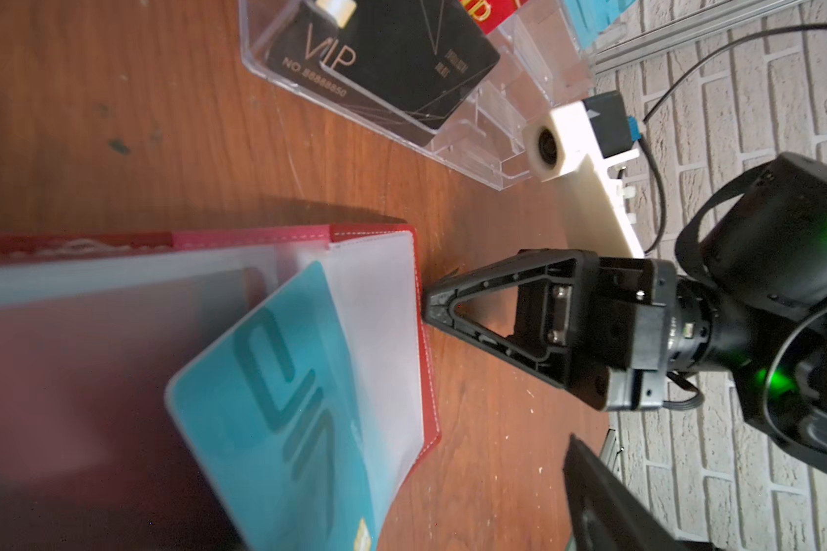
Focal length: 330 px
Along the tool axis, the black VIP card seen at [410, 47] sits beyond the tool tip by 3.3 inches.
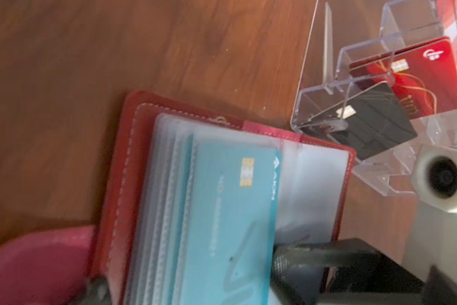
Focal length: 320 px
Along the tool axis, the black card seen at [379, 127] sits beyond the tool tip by 4.5 inches.
